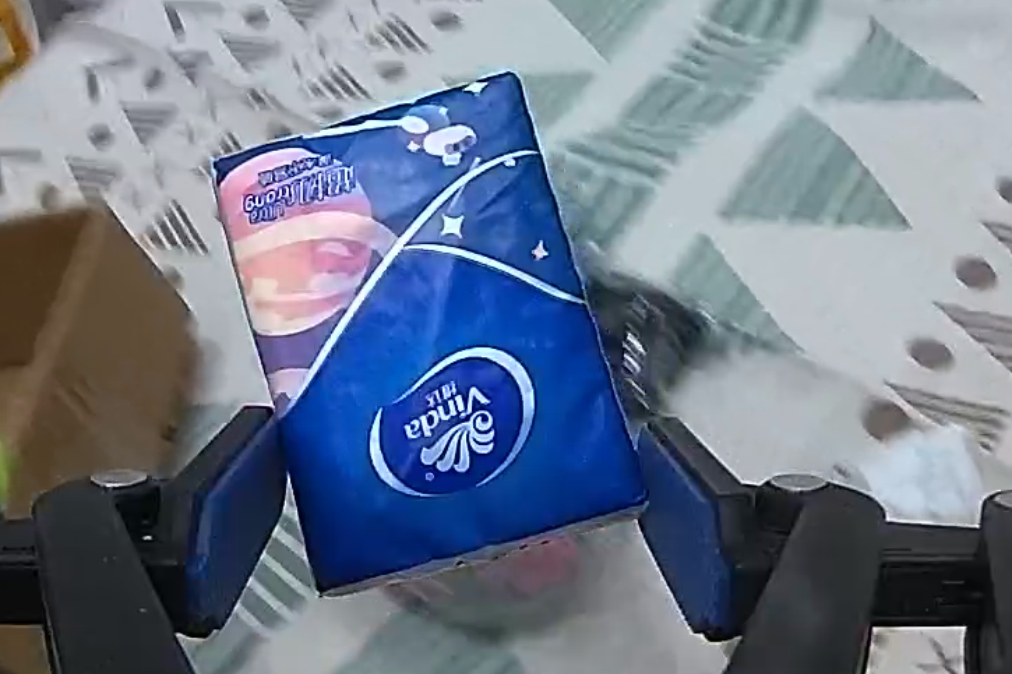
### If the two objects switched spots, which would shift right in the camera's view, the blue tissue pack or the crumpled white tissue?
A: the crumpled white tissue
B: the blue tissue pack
B

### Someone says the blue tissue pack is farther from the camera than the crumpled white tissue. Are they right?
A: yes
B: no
B

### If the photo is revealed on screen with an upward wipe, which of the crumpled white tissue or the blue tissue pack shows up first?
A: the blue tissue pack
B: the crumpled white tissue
B

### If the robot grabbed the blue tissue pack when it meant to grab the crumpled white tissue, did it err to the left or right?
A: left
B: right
A

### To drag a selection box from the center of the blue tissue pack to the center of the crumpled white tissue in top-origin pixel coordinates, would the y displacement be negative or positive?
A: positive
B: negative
A

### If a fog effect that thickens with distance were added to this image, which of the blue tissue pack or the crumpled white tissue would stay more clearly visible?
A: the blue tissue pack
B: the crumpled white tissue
A

